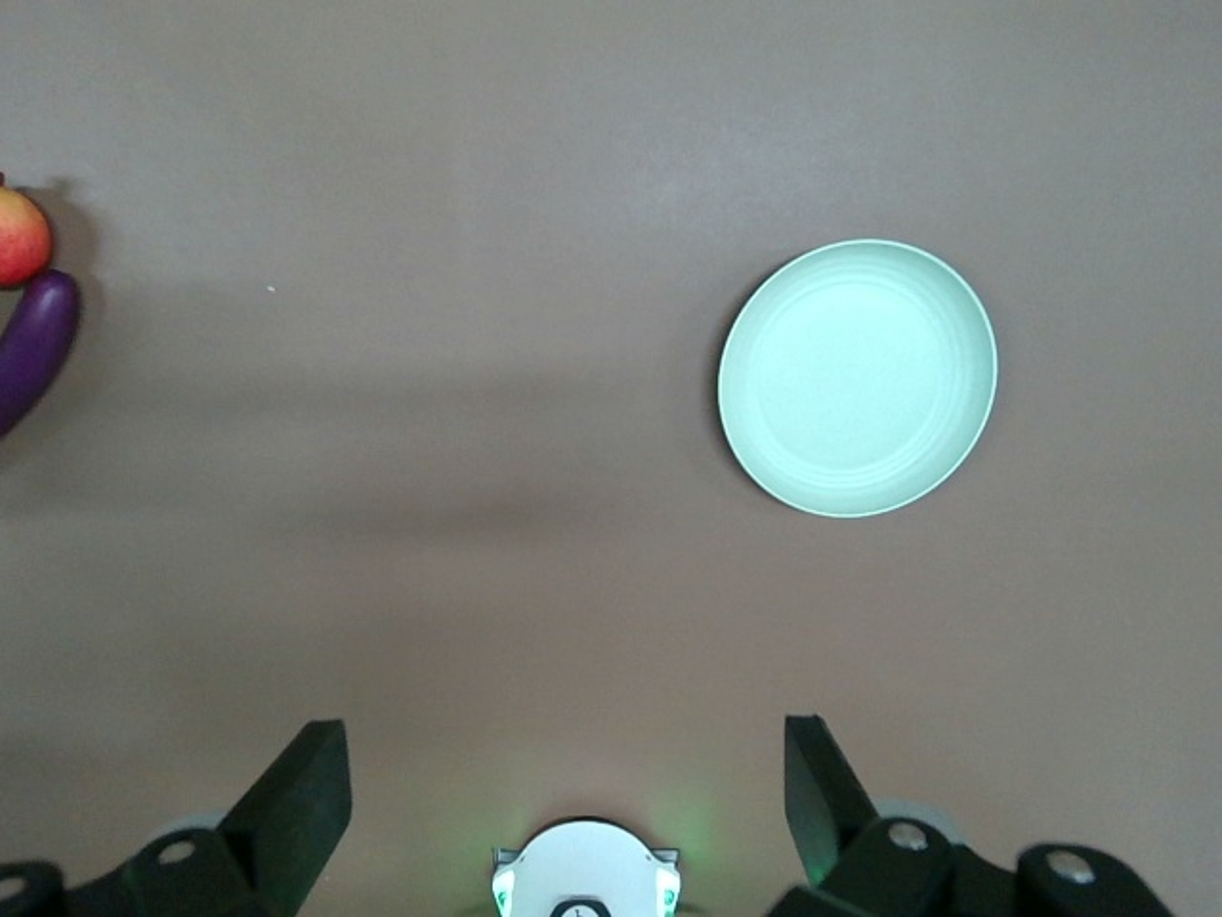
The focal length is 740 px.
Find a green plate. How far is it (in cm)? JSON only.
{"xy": [860, 362], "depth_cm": 60.4}
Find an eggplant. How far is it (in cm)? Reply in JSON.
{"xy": [41, 333], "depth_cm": 56.9}
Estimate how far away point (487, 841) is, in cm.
73.7
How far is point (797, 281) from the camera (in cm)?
58.5
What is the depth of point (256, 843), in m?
0.113
